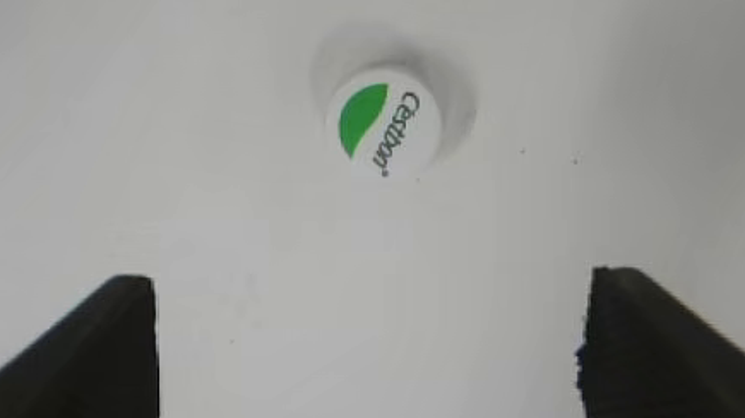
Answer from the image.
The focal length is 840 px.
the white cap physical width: 2.9 centimeters
